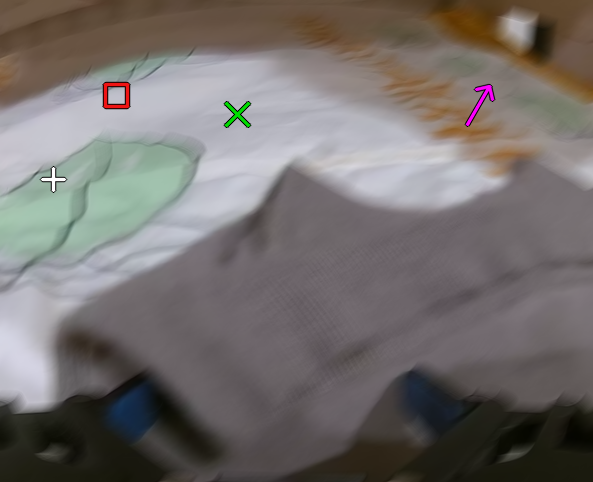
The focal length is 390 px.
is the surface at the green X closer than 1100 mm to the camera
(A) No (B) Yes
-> B
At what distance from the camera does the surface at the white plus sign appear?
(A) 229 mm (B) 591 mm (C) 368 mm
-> C
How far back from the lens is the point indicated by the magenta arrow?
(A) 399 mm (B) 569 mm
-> B
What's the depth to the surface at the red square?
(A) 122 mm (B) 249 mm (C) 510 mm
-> C
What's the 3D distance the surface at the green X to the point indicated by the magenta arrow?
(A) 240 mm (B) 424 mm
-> B
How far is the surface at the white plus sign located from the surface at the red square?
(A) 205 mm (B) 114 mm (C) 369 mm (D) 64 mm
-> A
